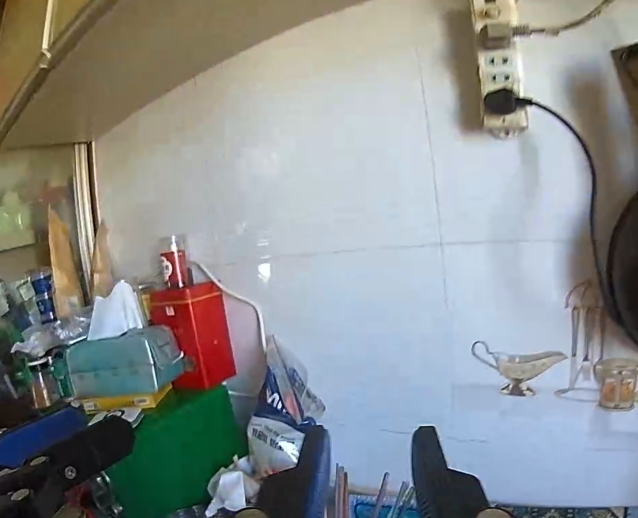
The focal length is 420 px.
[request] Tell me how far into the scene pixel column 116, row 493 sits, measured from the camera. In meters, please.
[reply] approx. 0.524 meters
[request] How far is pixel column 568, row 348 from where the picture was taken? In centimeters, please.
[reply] approx. 46.8 centimeters
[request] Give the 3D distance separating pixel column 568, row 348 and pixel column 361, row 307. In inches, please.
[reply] approx. 12.1 inches
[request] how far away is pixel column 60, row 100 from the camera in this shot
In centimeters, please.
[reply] approx. 67.8 centimeters
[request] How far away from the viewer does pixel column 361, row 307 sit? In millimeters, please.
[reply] approx. 631 millimeters
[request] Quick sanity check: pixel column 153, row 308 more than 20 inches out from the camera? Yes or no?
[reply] yes
